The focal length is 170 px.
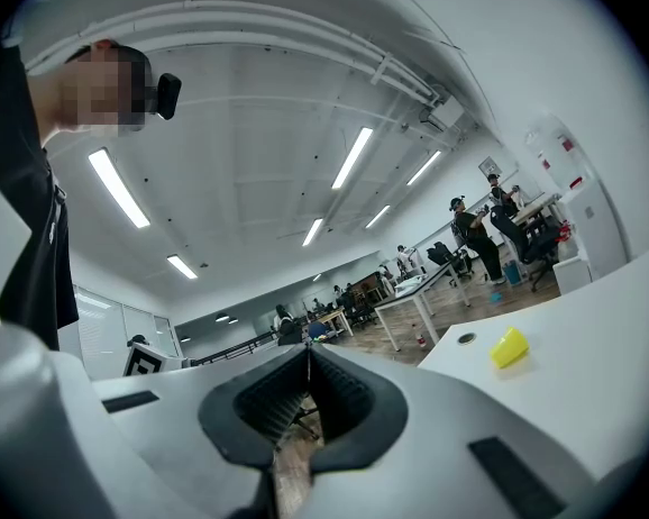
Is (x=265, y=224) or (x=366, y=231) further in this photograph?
(x=366, y=231)

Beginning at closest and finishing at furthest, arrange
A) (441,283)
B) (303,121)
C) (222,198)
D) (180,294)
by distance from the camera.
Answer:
(303,121) < (222,198) < (180,294) < (441,283)

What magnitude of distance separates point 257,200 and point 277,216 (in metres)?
0.80

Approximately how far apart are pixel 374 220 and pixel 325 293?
2.93 m

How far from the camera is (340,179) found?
274.4 cm

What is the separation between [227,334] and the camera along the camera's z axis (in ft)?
16.44

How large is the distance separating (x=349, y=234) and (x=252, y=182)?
12.538 ft

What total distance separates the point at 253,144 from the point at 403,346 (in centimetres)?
382.2

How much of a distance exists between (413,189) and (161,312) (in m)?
8.30

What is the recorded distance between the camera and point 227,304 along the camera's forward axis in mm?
4096

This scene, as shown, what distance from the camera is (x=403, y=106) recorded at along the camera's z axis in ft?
7.70

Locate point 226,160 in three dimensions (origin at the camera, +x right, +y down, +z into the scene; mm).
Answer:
(-1557, -1592, 2219)

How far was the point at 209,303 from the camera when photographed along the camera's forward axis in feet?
12.89

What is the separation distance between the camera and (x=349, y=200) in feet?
15.48

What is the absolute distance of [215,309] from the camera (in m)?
3.95

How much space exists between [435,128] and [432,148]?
5.057 ft

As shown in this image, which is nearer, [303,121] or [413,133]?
[303,121]

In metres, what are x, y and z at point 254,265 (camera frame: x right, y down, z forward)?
(-1.993, 0.186, 4.596)

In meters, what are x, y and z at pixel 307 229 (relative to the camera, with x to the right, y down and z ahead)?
(-0.541, -0.932, 5.236)

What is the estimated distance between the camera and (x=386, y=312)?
4.82 meters

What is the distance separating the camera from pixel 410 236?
5.59m

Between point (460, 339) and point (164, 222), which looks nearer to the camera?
point (460, 339)

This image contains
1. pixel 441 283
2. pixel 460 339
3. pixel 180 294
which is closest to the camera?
pixel 460 339
